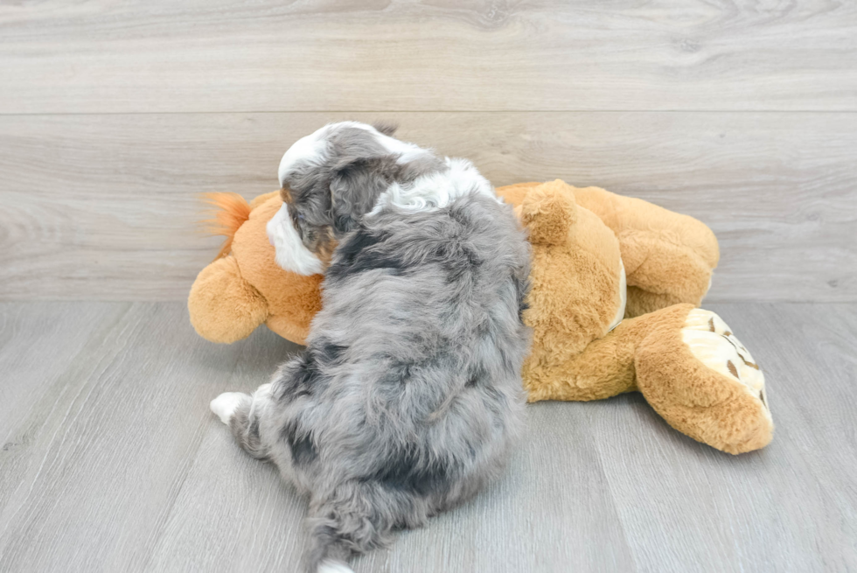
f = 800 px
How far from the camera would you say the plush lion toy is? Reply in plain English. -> Around 0.640 m.
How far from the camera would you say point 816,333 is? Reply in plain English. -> Around 0.776 m.
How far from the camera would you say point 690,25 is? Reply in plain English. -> Around 0.700 m.
